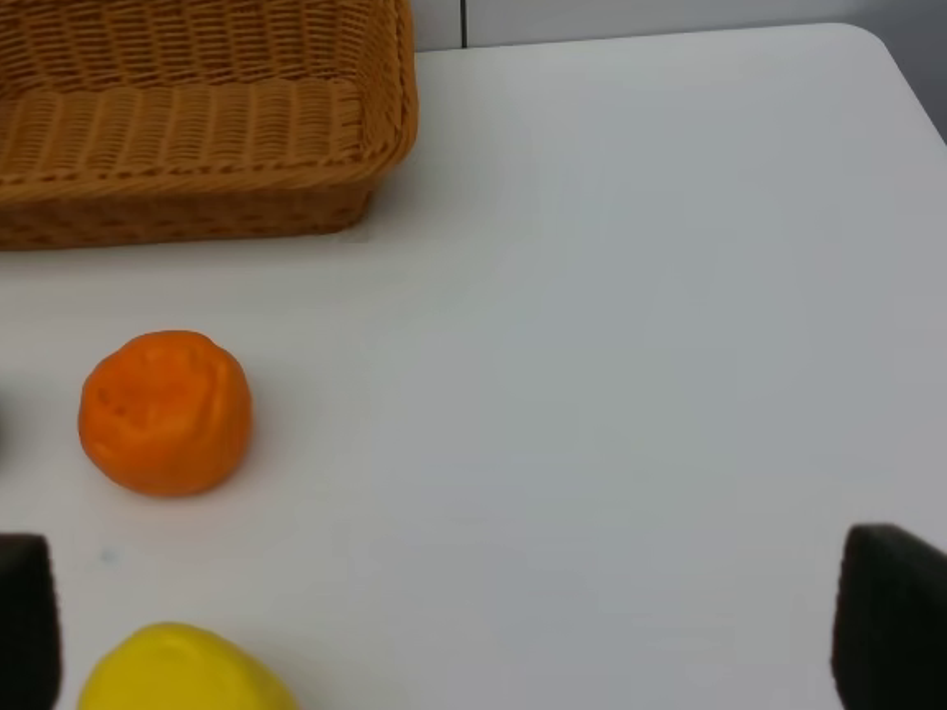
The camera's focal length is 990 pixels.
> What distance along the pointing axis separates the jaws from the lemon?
Around 17.7 cm.
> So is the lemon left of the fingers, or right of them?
Left.
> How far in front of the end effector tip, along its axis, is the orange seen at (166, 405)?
Around 28.3 cm.
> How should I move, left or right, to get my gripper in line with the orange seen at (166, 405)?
Left.
